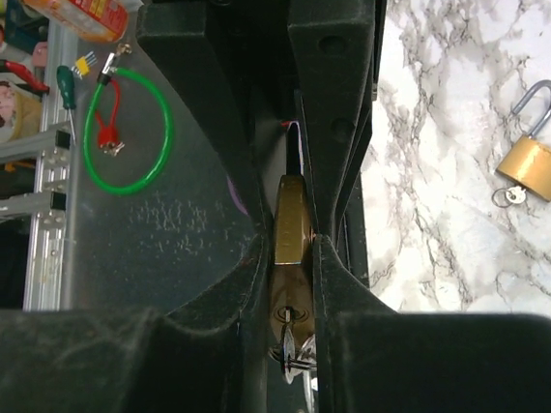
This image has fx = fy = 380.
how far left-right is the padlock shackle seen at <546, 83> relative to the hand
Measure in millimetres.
right 269 mm
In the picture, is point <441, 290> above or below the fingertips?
below
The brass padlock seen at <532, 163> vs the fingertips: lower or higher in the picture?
higher
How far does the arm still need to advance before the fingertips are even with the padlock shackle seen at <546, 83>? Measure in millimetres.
278 mm
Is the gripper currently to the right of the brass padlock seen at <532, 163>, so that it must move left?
no
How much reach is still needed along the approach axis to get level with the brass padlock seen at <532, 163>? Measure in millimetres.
214 mm
